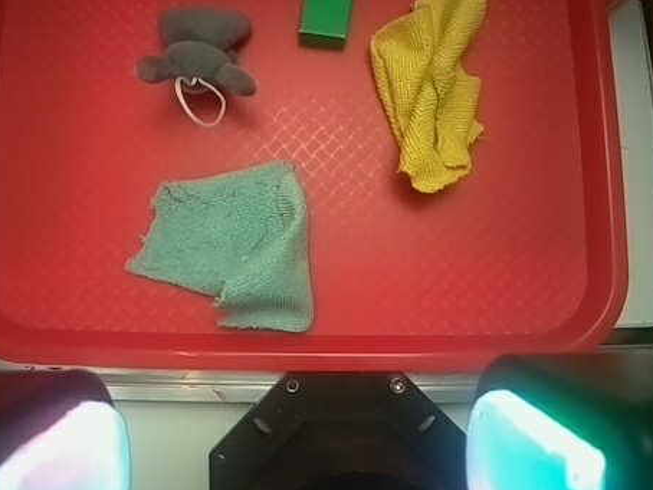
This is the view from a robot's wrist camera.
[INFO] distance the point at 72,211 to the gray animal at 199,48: 5.1 inches
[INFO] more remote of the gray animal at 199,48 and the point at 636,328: the point at 636,328
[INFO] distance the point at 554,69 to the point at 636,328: 6.8 inches
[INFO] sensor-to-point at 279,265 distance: 10.2 inches
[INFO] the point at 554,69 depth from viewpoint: 12.1 inches
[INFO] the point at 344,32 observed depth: 11.2 inches
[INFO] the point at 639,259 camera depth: 12.2 inches
